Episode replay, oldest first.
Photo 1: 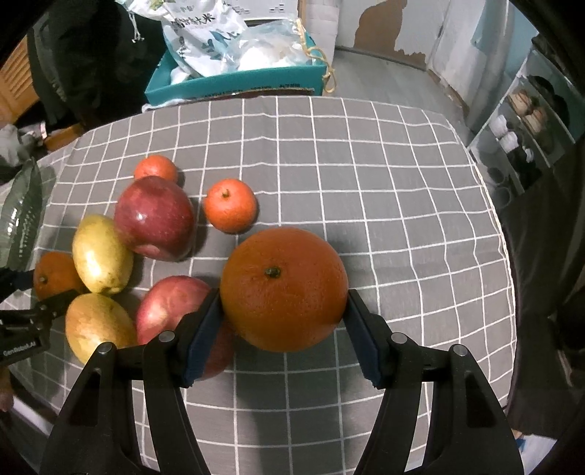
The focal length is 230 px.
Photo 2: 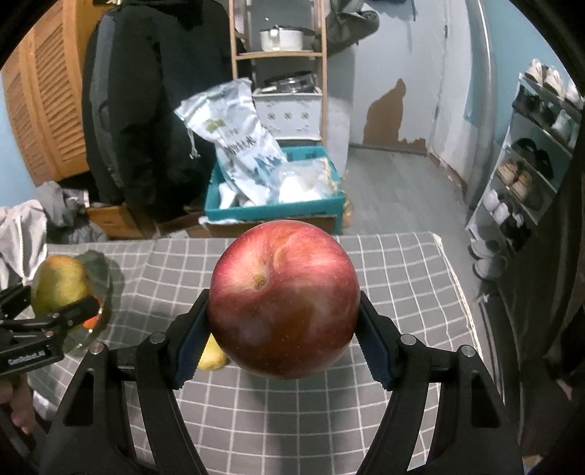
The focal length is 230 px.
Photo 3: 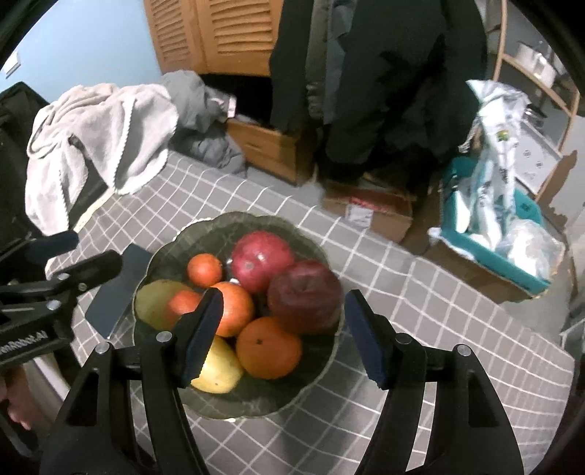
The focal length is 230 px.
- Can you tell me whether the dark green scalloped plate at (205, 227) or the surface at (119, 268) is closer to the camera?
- the surface at (119, 268)
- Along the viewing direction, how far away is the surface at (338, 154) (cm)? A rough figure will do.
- 45 cm
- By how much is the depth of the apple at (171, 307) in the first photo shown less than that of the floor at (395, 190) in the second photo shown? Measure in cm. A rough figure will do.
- 104 cm
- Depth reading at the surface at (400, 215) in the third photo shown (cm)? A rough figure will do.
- 56 cm
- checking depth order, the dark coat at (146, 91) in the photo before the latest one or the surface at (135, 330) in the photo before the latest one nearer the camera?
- the surface at (135, 330) in the photo before the latest one
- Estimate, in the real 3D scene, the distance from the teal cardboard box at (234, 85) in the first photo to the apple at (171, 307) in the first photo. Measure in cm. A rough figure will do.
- 38 cm
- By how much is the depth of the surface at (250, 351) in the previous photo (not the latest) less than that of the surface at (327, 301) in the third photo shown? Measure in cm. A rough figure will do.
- 10 cm
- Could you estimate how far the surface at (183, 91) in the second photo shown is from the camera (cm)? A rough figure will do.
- 47 cm
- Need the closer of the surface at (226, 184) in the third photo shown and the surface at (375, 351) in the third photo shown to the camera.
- the surface at (375, 351) in the third photo shown
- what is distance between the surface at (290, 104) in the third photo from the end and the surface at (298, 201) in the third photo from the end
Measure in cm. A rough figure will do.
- 13 cm
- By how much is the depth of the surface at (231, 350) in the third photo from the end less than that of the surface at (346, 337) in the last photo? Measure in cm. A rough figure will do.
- 9 cm
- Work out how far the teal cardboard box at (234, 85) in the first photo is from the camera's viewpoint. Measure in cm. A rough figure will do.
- 33 cm
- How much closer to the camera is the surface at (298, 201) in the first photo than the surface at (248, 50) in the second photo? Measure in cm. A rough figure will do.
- 48 cm
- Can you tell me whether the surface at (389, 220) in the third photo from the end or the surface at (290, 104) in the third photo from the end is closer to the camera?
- the surface at (389, 220) in the third photo from the end
